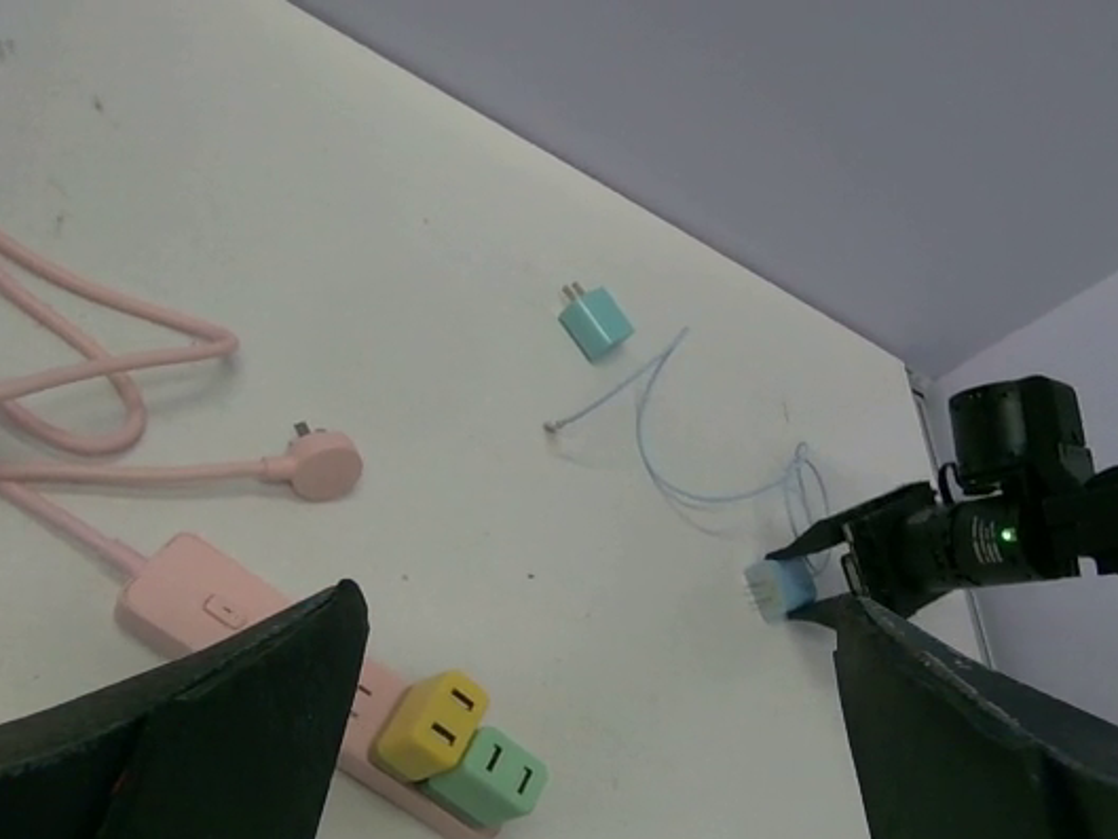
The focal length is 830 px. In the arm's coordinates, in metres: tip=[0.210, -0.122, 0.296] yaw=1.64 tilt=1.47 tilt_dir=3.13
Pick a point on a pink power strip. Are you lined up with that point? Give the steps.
Pink power strip: pixel (195, 597)
Where the gripper would land, going straight down: (174, 837)
Gap right in the picture: about -0.025 m, ignoring height (the point only appears right of the landing spot because of the viewpoint)
Gap up in the picture: about 0.093 m
Picture right, in the arm's axes = (cos(yaw), sin(yaw)) = (cos(1.64), sin(1.64)) = (-0.069, 0.998)
Picture up, in the arm's axes = (-sin(yaw), cos(yaw)) = (-0.998, -0.069)
Move = gap right * picture right + gap up * picture up = -0.025 * (-0.069, 0.998) + 0.093 * (-0.998, -0.069) = (-0.091, -0.031) m
Target = tip + move = (0.210, -0.122) + (-0.091, -0.031) = (0.119, -0.153) m
Distance to move = sqrt((-0.091)^2 + (-0.031)^2) = 0.096 m
Lined up (within 0.02 m)? 0.096 >= 0.02, so no
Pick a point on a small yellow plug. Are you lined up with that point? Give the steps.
Small yellow plug: pixel (425, 738)
Where the gripper would land, going straight down: (174, 837)
Gap right in the picture: about 0.070 m
Gap up in the picture: about 0.040 m
Picture right, in the arm's axes = (cos(yaw), sin(yaw)) = (cos(1.64), sin(1.64)) = (-0.069, 0.998)
Picture up, in the arm's axes = (-sin(yaw), cos(yaw)) = (-0.998, -0.069)
Move = gap right * picture right + gap up * picture up = 0.070 * (-0.069, 0.998) + 0.040 * (-0.998, -0.069) = (-0.045, 0.067) m
Target = tip + move = (0.210, -0.122) + (-0.045, 0.067) = (0.165, -0.055) m
Distance to move = sqrt((-0.045)^2 + 0.067^2) = 0.081 m
Lined up (within 0.02 m)? 0.081 >= 0.02, so no
